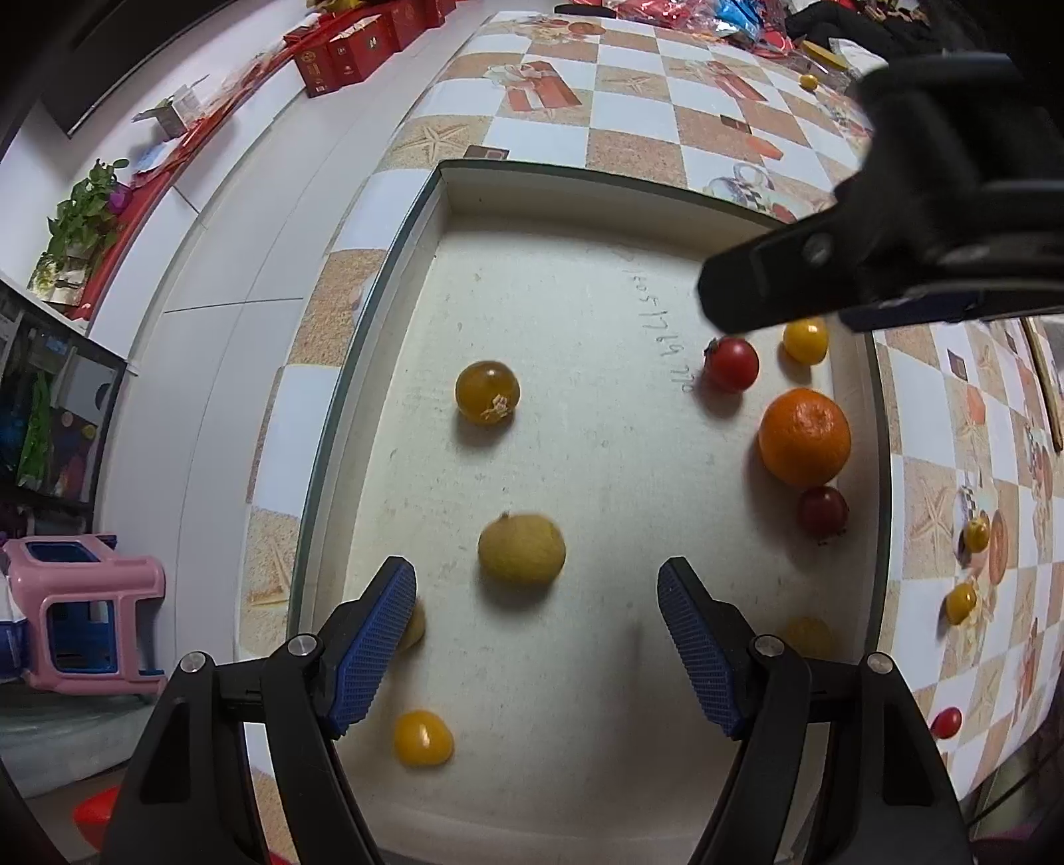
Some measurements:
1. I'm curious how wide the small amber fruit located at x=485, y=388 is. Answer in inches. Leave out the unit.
1
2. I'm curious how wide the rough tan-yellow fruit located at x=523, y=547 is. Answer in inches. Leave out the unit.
1
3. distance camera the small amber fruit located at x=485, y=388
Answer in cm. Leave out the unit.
14
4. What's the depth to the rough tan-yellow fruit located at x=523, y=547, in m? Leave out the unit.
0.12
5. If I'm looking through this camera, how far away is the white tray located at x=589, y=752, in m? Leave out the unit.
0.13
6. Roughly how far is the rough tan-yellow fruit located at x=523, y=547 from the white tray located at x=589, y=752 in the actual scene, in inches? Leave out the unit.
4
